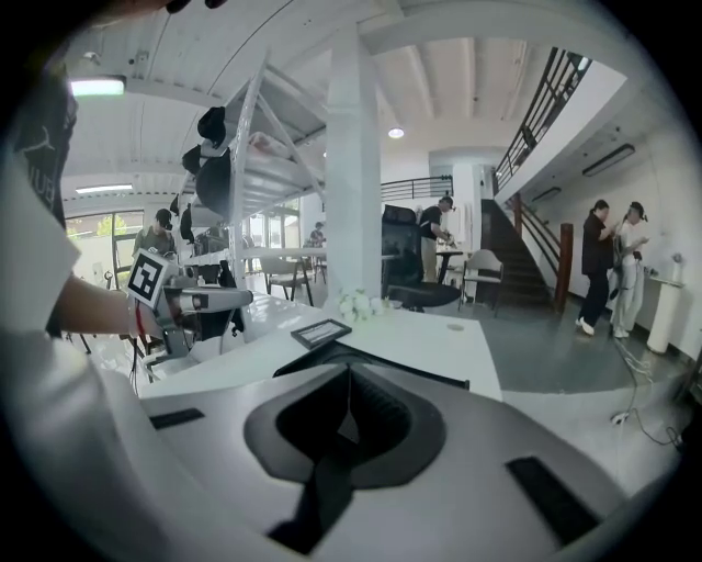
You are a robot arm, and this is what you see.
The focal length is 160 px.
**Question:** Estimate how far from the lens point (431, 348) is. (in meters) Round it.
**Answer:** 0.40 m

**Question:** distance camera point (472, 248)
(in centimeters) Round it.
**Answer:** 205 cm

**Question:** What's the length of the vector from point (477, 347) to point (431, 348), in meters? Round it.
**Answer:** 0.14 m

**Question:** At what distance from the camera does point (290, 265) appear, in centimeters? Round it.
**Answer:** 151 cm

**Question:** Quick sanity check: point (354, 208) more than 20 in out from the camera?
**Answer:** Yes

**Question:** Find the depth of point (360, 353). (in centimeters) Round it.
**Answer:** 27 cm

